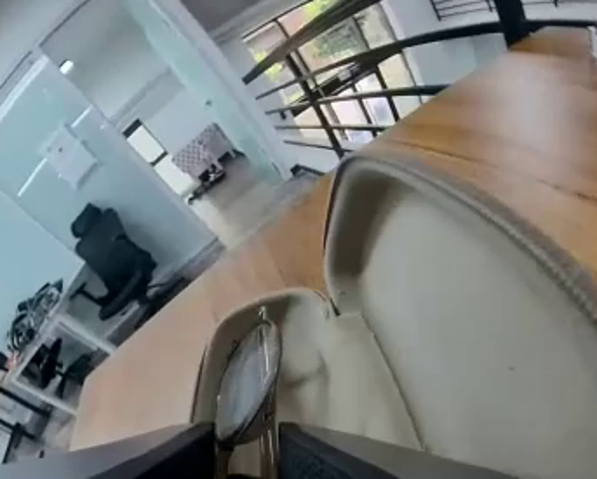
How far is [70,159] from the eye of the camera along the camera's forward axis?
6.438 ft

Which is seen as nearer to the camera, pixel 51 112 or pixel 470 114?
pixel 470 114

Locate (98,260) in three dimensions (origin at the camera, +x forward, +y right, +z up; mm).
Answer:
(1844, -1660, -114)

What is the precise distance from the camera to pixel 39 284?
199.9 centimetres

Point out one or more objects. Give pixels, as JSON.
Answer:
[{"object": "open glasses case", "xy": [486, 314]}]

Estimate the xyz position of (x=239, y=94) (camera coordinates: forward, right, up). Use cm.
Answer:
(225.2, -48.5, 129.9)

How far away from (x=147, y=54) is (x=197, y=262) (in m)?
3.77

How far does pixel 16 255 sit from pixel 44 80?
5.797 feet

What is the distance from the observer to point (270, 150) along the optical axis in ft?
8.15

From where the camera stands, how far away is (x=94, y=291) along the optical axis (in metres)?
1.97

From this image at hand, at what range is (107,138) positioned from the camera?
206.3 cm

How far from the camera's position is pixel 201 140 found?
4883 mm

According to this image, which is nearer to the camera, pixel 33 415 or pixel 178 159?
pixel 33 415

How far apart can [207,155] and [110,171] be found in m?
3.04

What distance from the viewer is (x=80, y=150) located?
1.98m

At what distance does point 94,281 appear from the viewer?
1958mm

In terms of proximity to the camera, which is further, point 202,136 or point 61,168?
point 202,136

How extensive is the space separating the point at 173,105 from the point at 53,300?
422.3 cm
